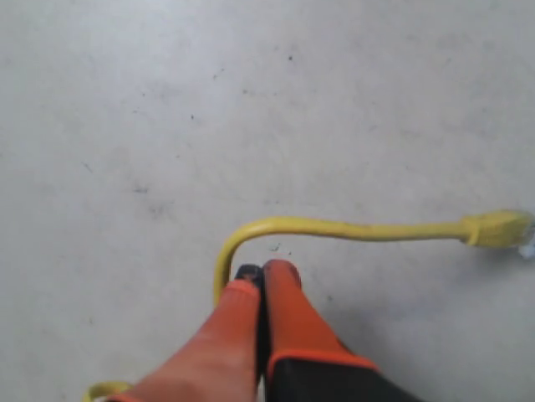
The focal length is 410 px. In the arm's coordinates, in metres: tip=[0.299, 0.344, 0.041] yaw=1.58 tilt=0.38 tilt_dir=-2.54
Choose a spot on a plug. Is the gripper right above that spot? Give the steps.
Plug: pixel (501, 227)
Going straight down, the gripper lands at: (289, 255)
Gap right in the image ≈ 0.074 m
Gap up in the image ≈ 0.018 m
Image right, in the arm's axes = (cos(yaw), sin(yaw)) = (cos(1.58), sin(1.58)) = (-0.009, 1.000)
Image up, in the arm's axes = (-sin(yaw), cos(yaw)) = (-1.000, -0.009)
Move = gap right × image right + gap up × image up = 0.074 × (-0.009, 1.000) + 0.018 × (-1.000, -0.009) = (-0.019, 0.074) m
Target = tip + move = (0.299, 0.344) + (-0.019, 0.074) = (0.280, 0.418) m
Distance to move = √((-0.019)² + 0.074²) = 0.076 m
Lined up (within 0.02 m)? 0.076 ≥ 0.02, so no
